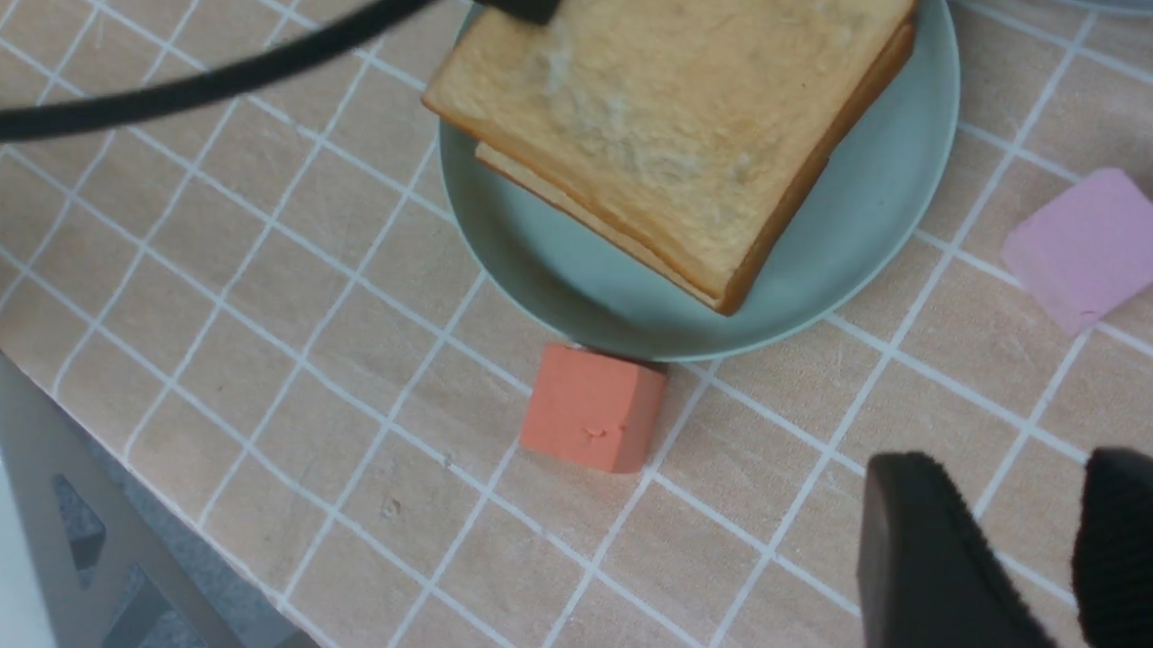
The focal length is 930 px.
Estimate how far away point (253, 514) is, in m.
0.364
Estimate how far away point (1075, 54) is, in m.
0.312
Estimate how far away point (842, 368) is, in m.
0.314
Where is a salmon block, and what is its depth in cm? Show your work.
Position in the image: (594, 407)
Edge pixels: (533, 393), (652, 426)
Apparent size = √((652 − 533)² + (426 − 393)²) = 123 px
Real size ≈ 4.3 cm
Depth = focal length × real size ÷ apparent size = 930 × 4.3 ÷ 123 = 32.5 cm
